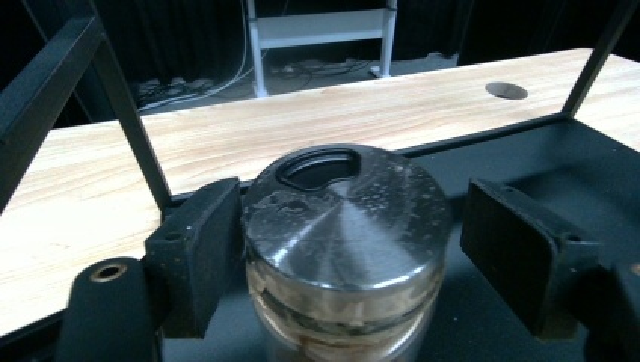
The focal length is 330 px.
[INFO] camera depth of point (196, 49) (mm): 1764
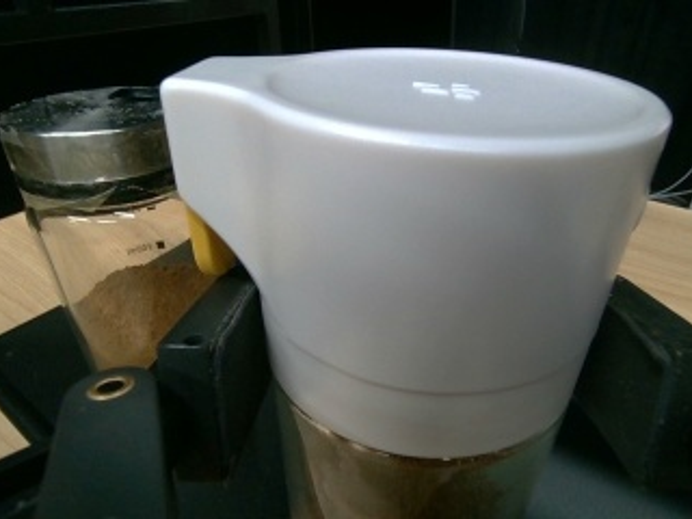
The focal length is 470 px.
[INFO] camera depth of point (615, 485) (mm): 134
